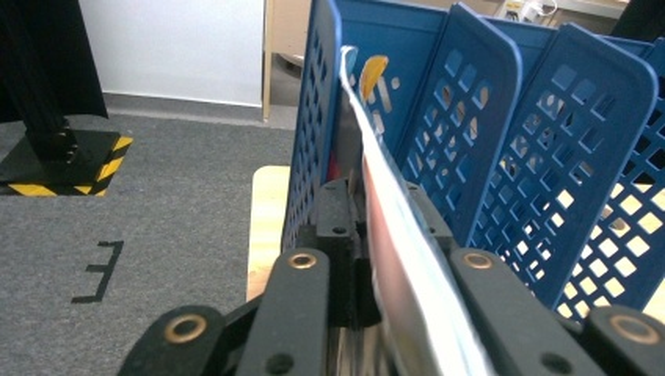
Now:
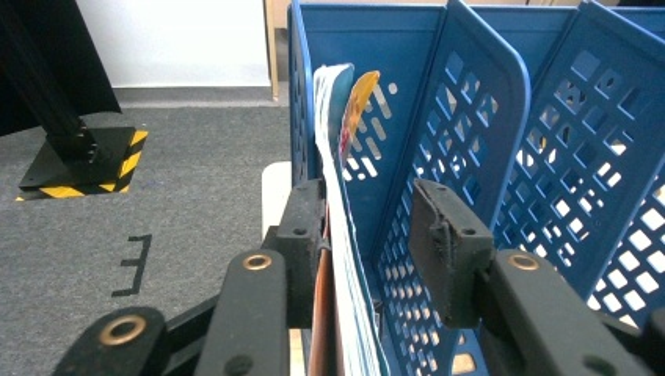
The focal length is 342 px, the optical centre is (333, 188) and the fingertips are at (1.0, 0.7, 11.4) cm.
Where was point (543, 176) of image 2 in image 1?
[525, 178]
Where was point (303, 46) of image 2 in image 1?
[334, 23]
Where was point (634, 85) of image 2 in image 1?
[606, 92]
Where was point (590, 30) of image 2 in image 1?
[569, 48]
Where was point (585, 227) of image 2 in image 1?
[563, 220]
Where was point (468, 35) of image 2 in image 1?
[467, 32]
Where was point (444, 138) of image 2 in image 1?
[441, 126]
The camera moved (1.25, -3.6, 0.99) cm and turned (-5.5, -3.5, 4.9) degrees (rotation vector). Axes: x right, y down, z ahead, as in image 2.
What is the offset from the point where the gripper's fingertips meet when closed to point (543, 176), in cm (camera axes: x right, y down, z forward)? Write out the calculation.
Same point in image 1: (525, 178)
Lens distortion: small
Without the rotation = (525, 178) rotated by (5.5, 3.5, -4.9) degrees = (553, 126)
Disparity in y = 126 - 176 = -50 px
Pixels from centre = 126 - 188 = -62 px
Depth = (focal length * move down - pixels from centre * move ahead) / disparity = (342 * (-3.6) - (-62) * 0.99) / (-50) = (-1231.2 - (-61.38)) / (-50) = -1169.82 / (-50) = 23.4 cm
Right of the camera = (x - centre x) * depth / focal length = (543 - 333) * 23.4 / 342 = 14.4 cm
Down from the camera = (y - centre y) * depth / focal length = (176 - 188) * 23.4 / 342 = -0.8 cm
From the fingertips = (right, down, depth) - fingertips = (14.4, -0.8, 23.4) - (1.0, 0.7, 11.4) = (13.4, -1.5, 12.0) cm
If I closed now, would that point be between the fingertips? no
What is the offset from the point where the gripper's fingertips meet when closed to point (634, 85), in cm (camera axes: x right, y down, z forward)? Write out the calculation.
Same point in image 1: (606, 92)
Lens distortion: small
Without the rotation = (606, 92) rotated by (5.5, 3.5, -4.9) degrees = (642, 23)
Disparity in y = 23 - 85 = -62 px
Pixels from centre = 23 - 188 = -165 px
Depth = (focal length * move down - pixels from centre * move ahead) / disparity = (342 * (-3.6) - (-165) * 0.99) / (-62) = (-1231.2 - (-163.35)) / (-62) = -1067.85 / (-62) = 17.2 cm
Right of the camera ≈ 15.3 cm
Down from the camera ≈ -5.3 cm
From the fingertips = (right, down, depth) - fingertips = (15.3, -5.3, 17.2) - (1.0, 0.7, 11.4) = (14.3, -6.0, 5.8) cm
If I closed now, would that point be between the fingertips? no
